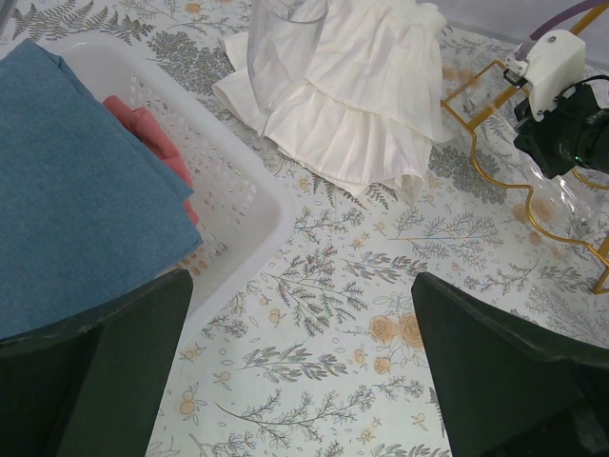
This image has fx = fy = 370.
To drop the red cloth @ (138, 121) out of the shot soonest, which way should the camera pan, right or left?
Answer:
right
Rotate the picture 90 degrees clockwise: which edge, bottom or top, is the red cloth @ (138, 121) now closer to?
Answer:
top
